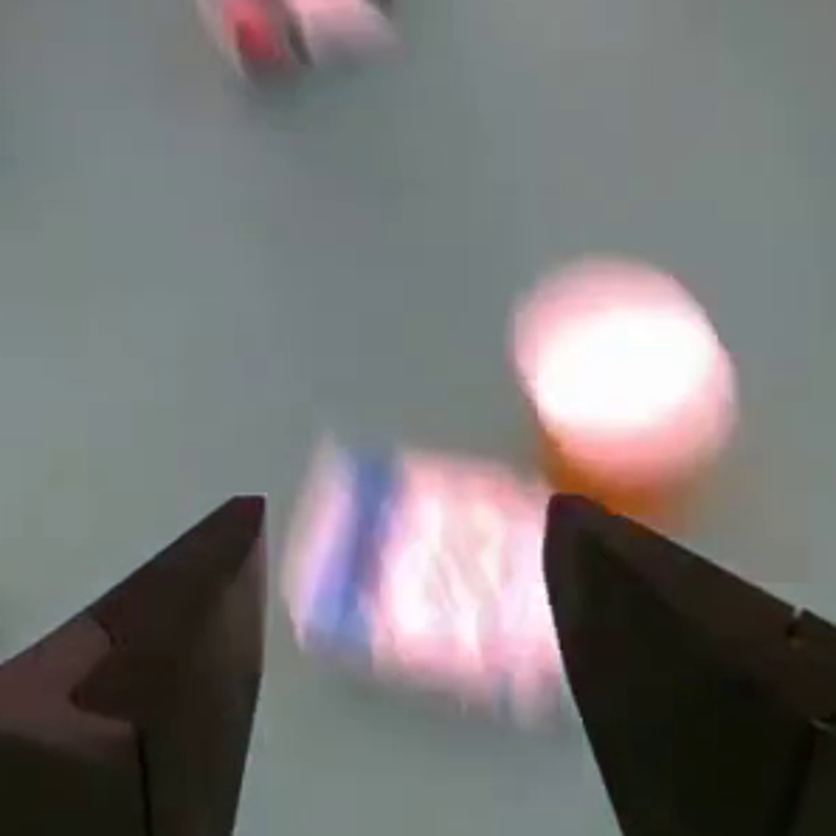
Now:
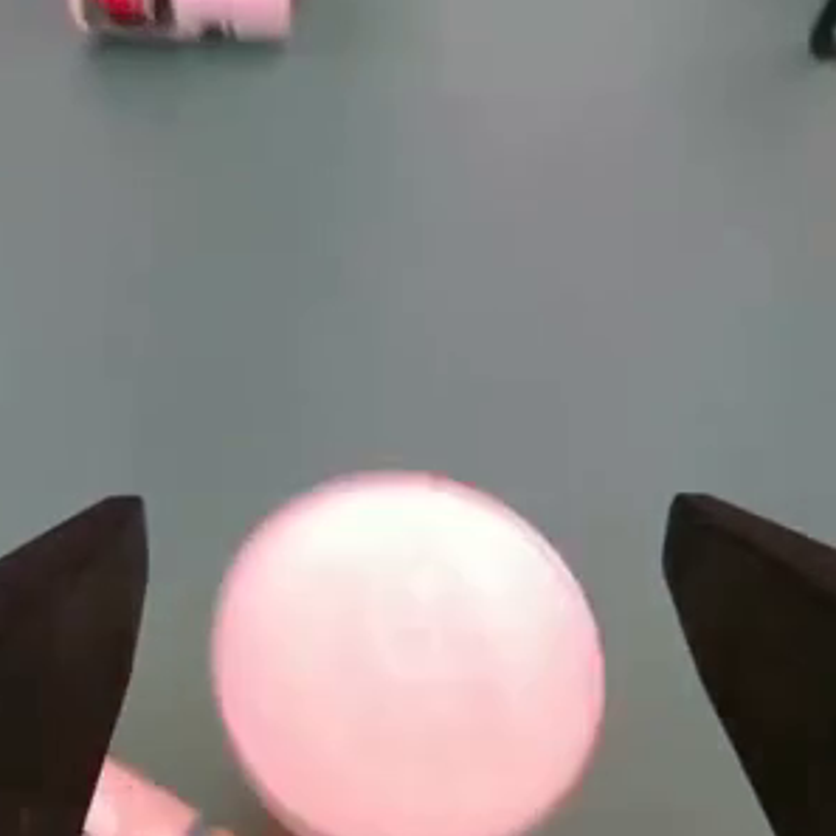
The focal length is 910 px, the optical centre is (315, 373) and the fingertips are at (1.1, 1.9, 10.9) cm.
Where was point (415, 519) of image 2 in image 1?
[612, 326]
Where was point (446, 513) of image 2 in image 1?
[628, 319]
